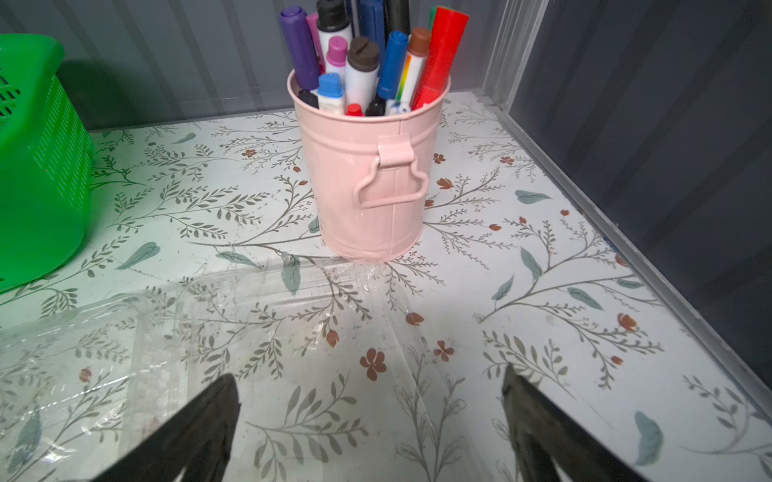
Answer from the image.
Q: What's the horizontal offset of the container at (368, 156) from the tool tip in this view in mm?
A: left by 4 millimeters
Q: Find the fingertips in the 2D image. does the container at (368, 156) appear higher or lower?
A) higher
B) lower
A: A) higher
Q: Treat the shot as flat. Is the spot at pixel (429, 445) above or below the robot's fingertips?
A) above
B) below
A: B) below
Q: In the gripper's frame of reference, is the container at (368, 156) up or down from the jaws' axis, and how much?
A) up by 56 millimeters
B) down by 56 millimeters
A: A) up by 56 millimeters
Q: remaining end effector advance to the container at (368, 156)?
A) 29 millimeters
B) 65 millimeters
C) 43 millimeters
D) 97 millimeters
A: D) 97 millimeters
